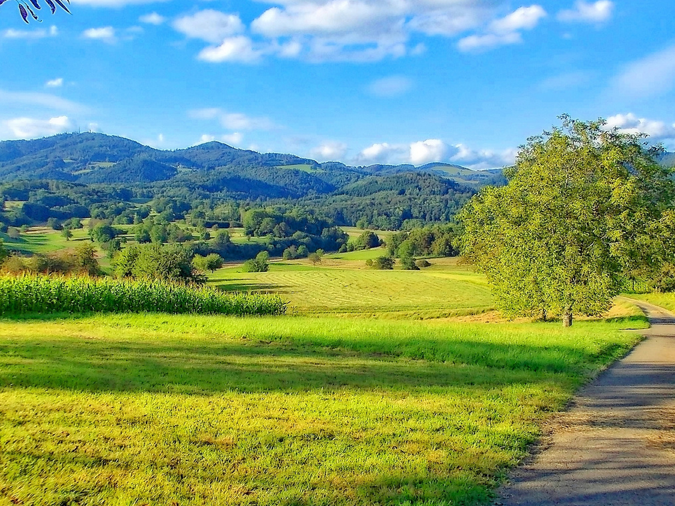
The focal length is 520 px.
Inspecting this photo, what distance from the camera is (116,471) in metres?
4.91

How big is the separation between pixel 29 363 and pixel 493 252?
26220 millimetres

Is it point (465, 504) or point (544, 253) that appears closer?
point (465, 504)

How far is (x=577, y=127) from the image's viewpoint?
27.2 metres

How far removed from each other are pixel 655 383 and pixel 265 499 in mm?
10945

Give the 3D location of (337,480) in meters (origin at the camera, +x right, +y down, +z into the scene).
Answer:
(0.00, 2.31, 5.07)

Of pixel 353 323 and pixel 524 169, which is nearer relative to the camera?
pixel 353 323

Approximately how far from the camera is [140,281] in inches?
1085

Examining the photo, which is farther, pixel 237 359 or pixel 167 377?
pixel 237 359

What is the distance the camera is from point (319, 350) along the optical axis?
47.1 ft

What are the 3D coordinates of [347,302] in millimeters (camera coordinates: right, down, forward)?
(1132, 5894, 60122)

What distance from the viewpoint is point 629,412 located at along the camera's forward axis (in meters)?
8.85

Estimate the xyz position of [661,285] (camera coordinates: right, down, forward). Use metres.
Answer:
(35.81, 3.74, 56.92)

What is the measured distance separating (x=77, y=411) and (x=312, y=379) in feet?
14.6

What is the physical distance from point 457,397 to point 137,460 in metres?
5.73

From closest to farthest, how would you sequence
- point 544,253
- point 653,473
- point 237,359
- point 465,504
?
point 465,504
point 653,473
point 237,359
point 544,253

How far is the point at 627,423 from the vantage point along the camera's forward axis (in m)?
8.12

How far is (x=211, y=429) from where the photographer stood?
6.49 meters

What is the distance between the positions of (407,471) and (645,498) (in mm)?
2419

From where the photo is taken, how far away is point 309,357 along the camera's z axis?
13080 millimetres

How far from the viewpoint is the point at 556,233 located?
25614 mm

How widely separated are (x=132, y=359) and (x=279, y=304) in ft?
61.5

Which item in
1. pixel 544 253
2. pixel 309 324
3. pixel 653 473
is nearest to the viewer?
pixel 653 473
